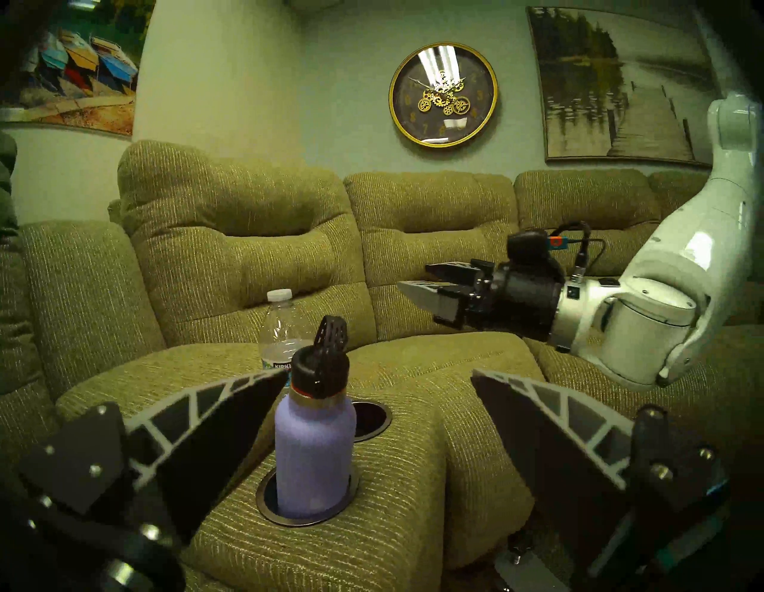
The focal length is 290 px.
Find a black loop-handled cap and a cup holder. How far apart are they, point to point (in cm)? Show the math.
Black loop-handled cap: at (319, 364), depth ≈ 21.1 cm
Cup holder: at (372, 416), depth ≈ 42.7 cm
Gap in the image plane ≈ 13.5 cm
Depth gap = 42.7 - 21.1 = 21.6 cm
Straight-line distance = sqrt(gap in the image plane^2 + depth gap^2) = sqrt(13.5^2 + 21.6^2) = 25.5 cm
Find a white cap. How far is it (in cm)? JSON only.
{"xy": [282, 294], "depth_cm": 32.3}
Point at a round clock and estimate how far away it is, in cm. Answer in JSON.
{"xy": [444, 89], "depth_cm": 146.7}
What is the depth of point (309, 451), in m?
0.23
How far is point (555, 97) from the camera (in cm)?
130.4
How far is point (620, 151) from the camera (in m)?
1.25
